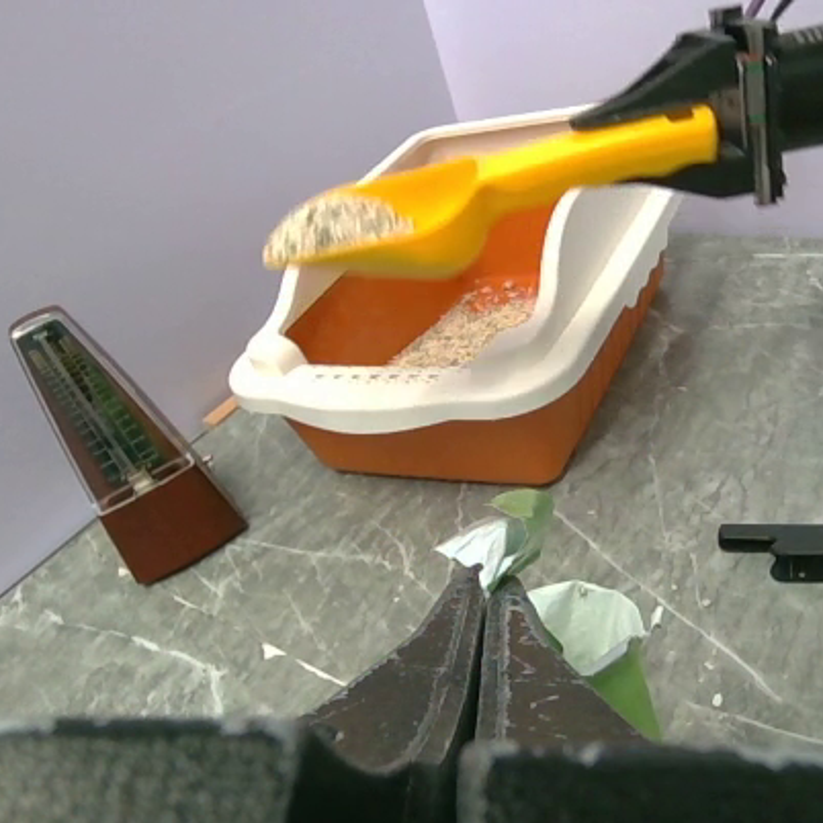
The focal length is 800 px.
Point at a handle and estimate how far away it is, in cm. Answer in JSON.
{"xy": [531, 175], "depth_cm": 37.8}
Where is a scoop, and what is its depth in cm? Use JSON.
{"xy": [453, 199], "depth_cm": 38.1}
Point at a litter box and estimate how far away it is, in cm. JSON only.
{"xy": [502, 418], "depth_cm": 53.9}
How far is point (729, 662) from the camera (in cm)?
44.1
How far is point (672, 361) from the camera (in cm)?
67.3
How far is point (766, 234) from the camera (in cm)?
83.3
